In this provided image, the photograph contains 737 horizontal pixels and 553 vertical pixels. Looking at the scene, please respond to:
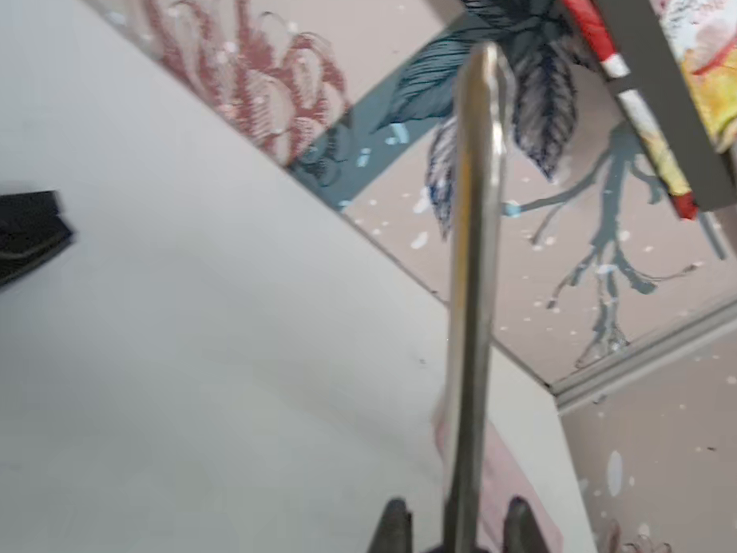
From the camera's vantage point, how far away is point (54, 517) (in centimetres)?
29.5

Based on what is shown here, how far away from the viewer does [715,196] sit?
482mm

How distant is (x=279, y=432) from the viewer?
0.42 metres

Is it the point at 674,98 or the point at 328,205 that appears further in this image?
the point at 328,205

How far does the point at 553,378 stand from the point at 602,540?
0.25 m

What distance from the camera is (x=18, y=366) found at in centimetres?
31.2

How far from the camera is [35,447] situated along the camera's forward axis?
0.990ft

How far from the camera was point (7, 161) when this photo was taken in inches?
14.00

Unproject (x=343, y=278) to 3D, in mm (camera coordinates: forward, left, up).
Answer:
(584, 21, 1)

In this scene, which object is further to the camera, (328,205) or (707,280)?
(707,280)

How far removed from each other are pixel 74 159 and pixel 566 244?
60.2 centimetres

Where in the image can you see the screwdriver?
[469, 327]

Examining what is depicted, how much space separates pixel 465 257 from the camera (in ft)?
0.21

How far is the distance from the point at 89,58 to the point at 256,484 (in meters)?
0.33

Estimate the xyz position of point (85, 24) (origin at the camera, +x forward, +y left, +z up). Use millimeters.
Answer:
(455, 223, 192)

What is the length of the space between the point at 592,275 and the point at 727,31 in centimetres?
43.1

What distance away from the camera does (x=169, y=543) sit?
0.33 meters

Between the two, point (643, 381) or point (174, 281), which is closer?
point (174, 281)
